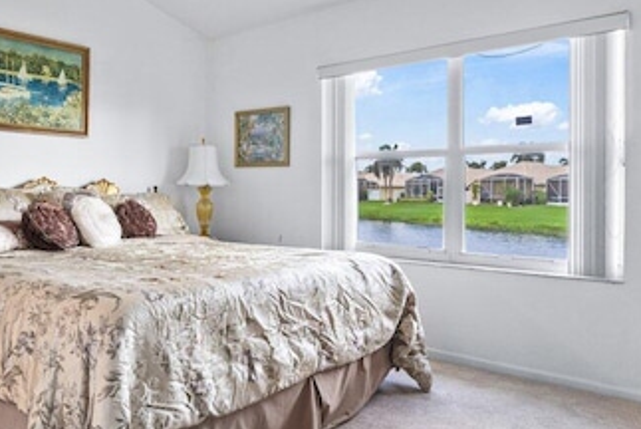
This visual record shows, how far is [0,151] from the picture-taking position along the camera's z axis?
358cm

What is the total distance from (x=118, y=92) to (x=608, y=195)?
3.44 metres

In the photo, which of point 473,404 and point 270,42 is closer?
point 473,404

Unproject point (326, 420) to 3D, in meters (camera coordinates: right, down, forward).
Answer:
(0.01, 0.94, 2.65)

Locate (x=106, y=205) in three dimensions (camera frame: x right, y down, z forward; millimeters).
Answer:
(-1400, -59, 3495)

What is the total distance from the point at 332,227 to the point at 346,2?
1.67m

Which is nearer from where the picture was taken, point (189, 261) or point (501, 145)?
point (189, 261)

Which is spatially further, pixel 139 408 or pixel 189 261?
pixel 189 261

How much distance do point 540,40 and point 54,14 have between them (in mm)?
3250

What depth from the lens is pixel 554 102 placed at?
3590mm

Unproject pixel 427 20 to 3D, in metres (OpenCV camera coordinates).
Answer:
(0.67, -1.28, 3.85)

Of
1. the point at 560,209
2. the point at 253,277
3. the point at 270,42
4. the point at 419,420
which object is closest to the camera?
the point at 253,277

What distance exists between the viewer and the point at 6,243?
9.29 feet

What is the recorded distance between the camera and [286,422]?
2.39 meters

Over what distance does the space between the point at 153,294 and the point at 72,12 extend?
3033 mm

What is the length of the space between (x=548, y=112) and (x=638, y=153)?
1.84 ft

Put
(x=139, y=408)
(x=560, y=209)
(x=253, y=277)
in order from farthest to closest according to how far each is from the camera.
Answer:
(x=560, y=209) → (x=253, y=277) → (x=139, y=408)

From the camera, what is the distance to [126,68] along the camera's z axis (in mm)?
4392

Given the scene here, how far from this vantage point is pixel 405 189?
13.7 feet

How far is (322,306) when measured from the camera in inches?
103

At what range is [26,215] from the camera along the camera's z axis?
2.98 meters

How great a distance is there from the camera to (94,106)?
13.7 feet

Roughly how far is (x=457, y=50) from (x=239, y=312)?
7.96 ft
